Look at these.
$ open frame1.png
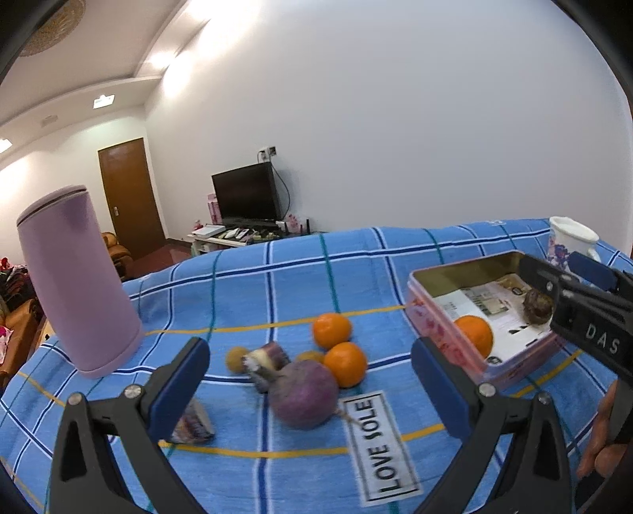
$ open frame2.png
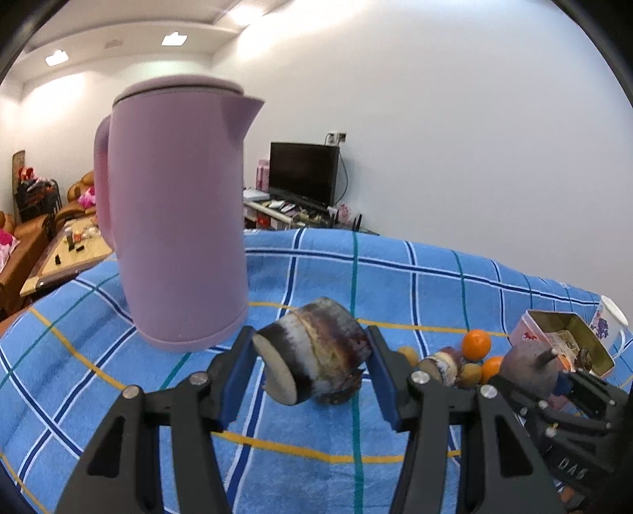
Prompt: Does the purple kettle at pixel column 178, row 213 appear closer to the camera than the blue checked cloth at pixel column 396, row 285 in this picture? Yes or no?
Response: Yes.

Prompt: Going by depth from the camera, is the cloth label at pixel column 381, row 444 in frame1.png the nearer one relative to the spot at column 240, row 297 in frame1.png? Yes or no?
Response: Yes.

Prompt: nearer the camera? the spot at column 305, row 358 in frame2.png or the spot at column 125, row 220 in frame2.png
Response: The spot at column 305, row 358 in frame2.png.

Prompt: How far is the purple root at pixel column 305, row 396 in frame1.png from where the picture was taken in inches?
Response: 5.5 inches.

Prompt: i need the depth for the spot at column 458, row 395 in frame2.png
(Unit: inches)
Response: 2.6 inches.

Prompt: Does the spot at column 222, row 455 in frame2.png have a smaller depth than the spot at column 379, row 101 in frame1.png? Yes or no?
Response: Yes.

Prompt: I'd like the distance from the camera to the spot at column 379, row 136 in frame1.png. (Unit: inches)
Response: 45.5 inches.

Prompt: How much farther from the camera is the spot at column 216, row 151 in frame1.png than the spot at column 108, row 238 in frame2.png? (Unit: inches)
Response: 75.0 inches.

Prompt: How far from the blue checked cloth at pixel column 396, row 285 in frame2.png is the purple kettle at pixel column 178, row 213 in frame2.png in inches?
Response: 9.9 inches.

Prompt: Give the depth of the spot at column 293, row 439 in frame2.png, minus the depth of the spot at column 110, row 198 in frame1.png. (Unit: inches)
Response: -108.8 inches.

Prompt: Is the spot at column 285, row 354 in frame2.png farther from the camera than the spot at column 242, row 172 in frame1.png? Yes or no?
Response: No.

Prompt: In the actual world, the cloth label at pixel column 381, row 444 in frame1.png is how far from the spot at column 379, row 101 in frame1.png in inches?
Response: 56.6 inches.

